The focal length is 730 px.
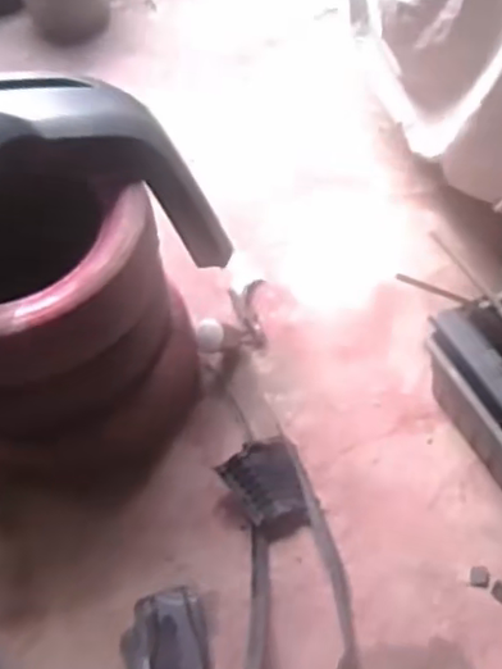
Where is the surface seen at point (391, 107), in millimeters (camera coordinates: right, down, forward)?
(386, -621, 1968)

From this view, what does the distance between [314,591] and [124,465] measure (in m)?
0.473

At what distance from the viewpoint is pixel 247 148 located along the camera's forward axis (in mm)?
2148

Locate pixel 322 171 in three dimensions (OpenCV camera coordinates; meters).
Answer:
(0.202, -0.454, 2.030)

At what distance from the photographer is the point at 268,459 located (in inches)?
62.99

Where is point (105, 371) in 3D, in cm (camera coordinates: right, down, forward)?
(-28.8, 7.4, 153.3)

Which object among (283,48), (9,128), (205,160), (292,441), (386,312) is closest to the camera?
(9,128)

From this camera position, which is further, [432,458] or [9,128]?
[432,458]

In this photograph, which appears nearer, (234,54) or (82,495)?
(82,495)

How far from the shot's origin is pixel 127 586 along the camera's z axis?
1.532 meters

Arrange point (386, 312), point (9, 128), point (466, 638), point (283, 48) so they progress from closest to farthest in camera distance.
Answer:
point (9, 128) < point (466, 638) < point (386, 312) < point (283, 48)

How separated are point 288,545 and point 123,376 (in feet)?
1.609

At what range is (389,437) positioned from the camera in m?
1.633

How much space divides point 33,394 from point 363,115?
1230 millimetres

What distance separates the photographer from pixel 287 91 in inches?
90.17

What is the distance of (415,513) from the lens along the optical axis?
5.119 feet

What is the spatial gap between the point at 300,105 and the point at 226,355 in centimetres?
88.1

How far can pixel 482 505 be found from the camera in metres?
1.541

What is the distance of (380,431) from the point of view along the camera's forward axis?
166.5 centimetres

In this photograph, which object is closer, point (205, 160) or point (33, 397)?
point (33, 397)

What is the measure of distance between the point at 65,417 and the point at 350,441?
0.619 metres

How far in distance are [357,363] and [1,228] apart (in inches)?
32.88

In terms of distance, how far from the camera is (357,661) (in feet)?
4.689
